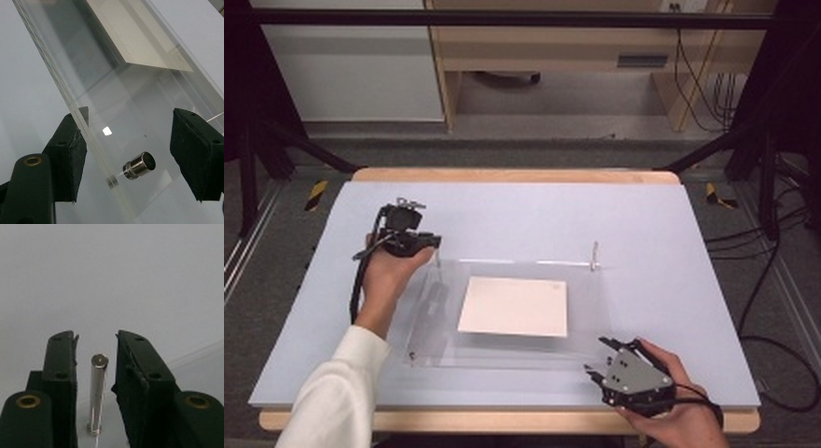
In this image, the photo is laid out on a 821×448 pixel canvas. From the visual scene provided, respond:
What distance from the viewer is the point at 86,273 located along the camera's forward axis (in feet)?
0.663

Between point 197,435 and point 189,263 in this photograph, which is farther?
point 189,263

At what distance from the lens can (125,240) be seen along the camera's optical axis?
0.727ft

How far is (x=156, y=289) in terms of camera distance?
0.679 ft

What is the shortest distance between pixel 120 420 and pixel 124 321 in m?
0.063

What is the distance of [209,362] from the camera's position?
0.190m

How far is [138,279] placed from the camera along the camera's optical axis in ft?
0.681

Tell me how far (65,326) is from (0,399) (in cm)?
5.9

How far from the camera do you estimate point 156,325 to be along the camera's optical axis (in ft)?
0.639

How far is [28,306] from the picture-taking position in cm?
18.2

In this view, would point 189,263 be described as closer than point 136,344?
No

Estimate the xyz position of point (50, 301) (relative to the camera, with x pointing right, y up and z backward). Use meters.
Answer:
(-0.040, 0.023, -0.187)

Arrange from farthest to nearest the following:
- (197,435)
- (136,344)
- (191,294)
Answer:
(191,294) → (136,344) → (197,435)

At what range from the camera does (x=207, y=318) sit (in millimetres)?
204

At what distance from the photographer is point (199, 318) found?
0.666 ft

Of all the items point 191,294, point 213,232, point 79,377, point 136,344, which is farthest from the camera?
point 213,232

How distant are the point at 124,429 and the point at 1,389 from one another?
0.071 metres

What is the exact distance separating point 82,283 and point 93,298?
13mm

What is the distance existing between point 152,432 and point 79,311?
0.388 feet

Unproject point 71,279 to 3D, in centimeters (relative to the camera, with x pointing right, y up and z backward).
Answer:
(-2.8, 3.8, -19.7)

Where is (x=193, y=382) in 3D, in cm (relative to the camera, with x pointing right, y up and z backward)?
(4.7, -2.8, -18.2)

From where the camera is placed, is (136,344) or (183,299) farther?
(183,299)

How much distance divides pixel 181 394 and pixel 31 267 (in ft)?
0.495
